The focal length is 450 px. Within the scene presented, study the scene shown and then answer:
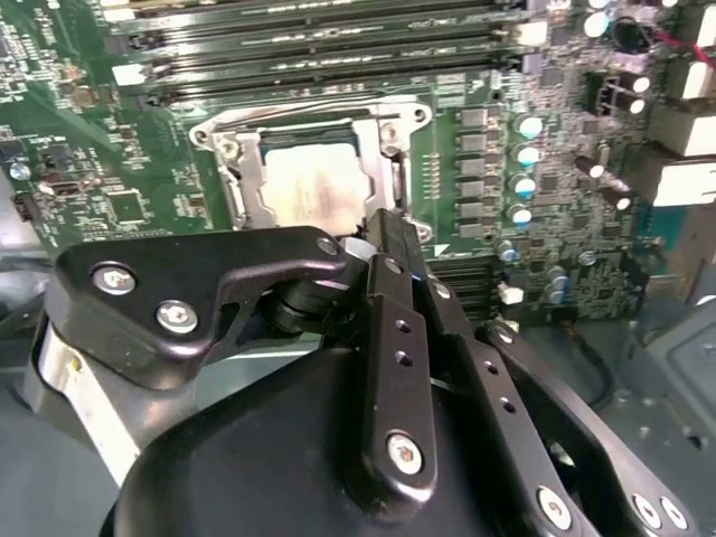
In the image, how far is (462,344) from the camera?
9.8 cm

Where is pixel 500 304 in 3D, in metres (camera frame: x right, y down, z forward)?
(0.072, 0.019, 0.221)

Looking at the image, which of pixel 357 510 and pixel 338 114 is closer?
pixel 357 510

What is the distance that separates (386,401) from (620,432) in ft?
0.532

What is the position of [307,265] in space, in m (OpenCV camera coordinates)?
(-0.012, 0.000, 0.105)

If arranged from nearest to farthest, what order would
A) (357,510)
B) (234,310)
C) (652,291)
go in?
(357,510) < (234,310) < (652,291)

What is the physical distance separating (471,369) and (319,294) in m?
0.043

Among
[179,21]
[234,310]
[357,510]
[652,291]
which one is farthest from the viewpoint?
[652,291]

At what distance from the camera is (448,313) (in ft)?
0.374

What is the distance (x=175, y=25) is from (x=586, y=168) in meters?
0.175

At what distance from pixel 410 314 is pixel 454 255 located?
0.423 ft

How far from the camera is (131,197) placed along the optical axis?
0.679ft

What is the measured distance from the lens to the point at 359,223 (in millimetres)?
204

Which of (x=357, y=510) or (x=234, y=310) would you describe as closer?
(x=357, y=510)

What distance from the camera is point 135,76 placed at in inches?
6.41

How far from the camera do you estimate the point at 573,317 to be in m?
0.239

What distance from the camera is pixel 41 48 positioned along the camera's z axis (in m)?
0.174

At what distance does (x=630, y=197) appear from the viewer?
0.632 ft

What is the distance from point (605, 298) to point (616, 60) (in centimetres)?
11.8

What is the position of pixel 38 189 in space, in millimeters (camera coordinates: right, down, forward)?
(-149, -36, 206)

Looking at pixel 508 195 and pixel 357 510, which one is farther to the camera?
pixel 508 195

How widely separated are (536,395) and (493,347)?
15mm

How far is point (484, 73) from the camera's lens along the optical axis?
6.94 inches
